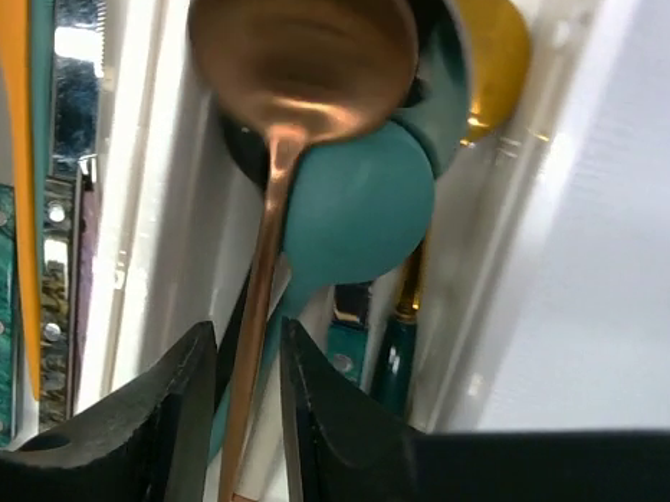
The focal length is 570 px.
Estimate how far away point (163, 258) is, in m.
0.15
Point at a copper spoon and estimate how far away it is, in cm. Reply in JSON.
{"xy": [304, 39], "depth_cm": 12.3}
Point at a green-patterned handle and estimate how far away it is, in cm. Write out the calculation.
Position in the image: (390, 381)
Opposite edges: (376, 363), (411, 369)
Apparent size = sqrt((411 - 376)^2 + (369 - 363)^2) = 36 px
Physical size ≈ 1.2 cm
Depth = focal length * physical size / apparent size = 570 * 1.2 / 36 = 19.0 cm
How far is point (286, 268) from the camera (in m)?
0.16
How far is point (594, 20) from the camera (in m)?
0.11
